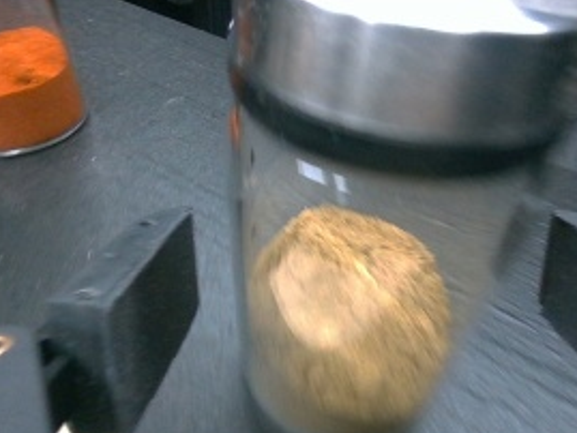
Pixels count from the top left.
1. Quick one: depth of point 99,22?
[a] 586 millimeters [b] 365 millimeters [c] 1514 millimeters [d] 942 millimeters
a
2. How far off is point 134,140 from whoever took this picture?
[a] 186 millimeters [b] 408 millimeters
b
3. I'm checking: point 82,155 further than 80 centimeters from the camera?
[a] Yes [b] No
b
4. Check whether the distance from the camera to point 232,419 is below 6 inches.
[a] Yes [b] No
b
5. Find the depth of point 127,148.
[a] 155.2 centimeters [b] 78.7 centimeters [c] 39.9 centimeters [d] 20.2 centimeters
c
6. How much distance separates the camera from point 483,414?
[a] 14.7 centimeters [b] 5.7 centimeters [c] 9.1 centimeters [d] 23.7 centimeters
d
